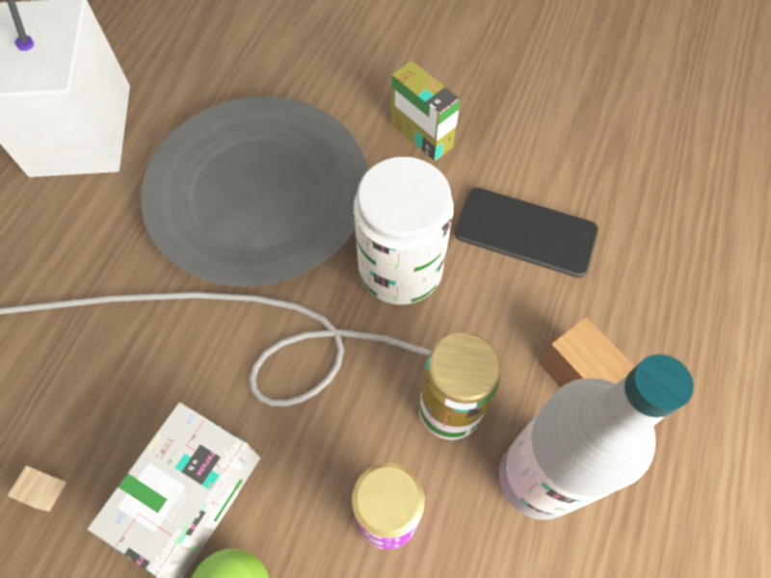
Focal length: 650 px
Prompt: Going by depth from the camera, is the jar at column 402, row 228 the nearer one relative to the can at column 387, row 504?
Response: No.

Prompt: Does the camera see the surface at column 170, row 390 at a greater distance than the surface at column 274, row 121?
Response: No.

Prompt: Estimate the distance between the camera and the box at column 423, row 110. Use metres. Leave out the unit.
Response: 0.706

